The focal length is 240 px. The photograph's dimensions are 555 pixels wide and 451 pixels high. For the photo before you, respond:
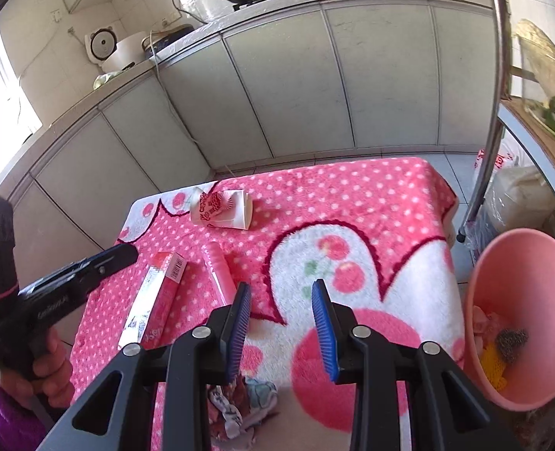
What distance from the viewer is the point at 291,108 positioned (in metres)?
0.913

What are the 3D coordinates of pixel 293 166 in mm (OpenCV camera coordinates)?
(77, -293, 1150)

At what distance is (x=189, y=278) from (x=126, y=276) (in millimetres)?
140

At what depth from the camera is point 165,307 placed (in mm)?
248

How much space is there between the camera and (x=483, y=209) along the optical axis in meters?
0.436

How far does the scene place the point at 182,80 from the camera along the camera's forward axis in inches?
33.92

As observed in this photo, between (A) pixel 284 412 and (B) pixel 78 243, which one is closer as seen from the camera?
(A) pixel 284 412

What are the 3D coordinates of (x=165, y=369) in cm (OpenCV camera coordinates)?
(-3.8, 4.9, 6.4)

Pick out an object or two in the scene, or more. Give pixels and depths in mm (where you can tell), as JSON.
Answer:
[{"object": "crumpled wrapper", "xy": [241, 403], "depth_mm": 140}, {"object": "white sack", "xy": [518, 200]}, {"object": "pink bin", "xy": [527, 326]}, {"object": "pink tube", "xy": [220, 271], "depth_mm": 243}, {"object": "red-white box", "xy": [156, 296], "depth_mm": 242}]

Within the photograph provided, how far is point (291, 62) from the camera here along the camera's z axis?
74.5 cm

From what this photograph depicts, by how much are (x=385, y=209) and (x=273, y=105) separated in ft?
2.785

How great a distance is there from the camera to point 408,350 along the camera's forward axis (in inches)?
2.73

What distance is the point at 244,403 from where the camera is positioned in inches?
5.64

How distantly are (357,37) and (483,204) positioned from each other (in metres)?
0.679

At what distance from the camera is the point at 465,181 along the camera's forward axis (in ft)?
2.501

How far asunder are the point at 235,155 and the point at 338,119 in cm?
55.7

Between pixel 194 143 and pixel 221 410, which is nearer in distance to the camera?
pixel 221 410

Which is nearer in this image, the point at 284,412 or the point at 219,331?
the point at 219,331
